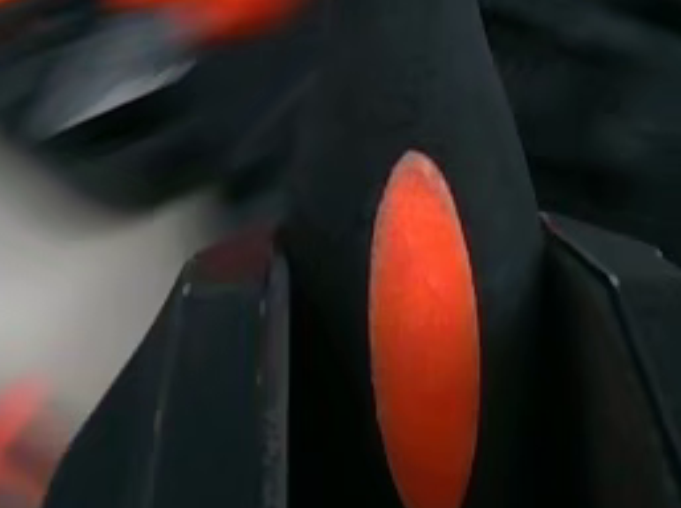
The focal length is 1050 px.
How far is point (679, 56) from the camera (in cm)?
28.3
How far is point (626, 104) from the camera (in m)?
0.272
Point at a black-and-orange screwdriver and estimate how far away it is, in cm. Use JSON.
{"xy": [419, 281], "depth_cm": 7.8}
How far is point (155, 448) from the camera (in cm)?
6.3
